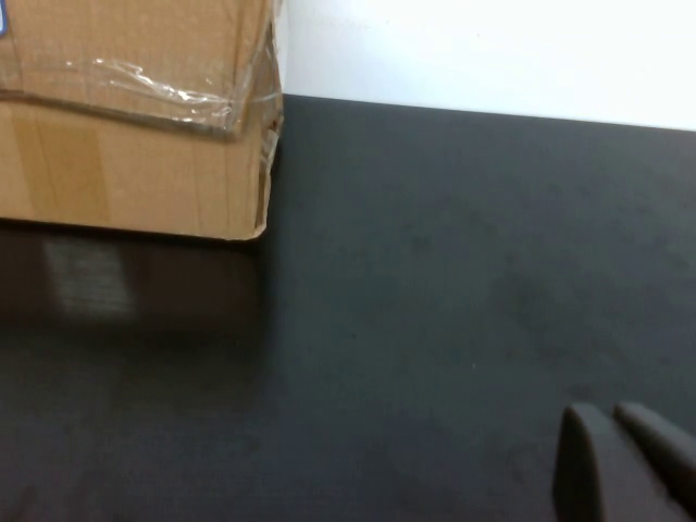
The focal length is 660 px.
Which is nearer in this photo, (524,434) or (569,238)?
(524,434)

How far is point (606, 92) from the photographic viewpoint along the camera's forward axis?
60.9 cm

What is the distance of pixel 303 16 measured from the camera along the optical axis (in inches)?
22.29

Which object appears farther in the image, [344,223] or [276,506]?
[344,223]

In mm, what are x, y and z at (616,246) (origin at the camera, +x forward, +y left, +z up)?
(463, -188, 20)

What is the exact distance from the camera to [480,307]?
398 mm

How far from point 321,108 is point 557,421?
13.53 inches

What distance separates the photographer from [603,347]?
0.384 meters

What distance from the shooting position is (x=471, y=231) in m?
0.456

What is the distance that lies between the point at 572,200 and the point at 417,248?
147 mm

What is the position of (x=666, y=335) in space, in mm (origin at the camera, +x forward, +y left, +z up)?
(399, -192, -36)

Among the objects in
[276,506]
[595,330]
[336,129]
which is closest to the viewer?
[276,506]

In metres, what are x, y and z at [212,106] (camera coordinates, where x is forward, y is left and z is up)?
(0.365, 0.073, 0.093)

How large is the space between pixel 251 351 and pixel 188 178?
12.0 cm

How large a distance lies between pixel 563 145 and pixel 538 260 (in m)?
0.170

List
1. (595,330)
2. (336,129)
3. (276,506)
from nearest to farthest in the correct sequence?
(276,506)
(595,330)
(336,129)

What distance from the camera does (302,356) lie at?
350 mm

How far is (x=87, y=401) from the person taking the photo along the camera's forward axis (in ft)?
1.028

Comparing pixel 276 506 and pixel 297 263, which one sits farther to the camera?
pixel 297 263

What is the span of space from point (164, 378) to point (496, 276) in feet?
0.701

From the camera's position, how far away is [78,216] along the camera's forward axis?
41.4 cm

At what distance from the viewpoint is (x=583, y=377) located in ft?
1.196
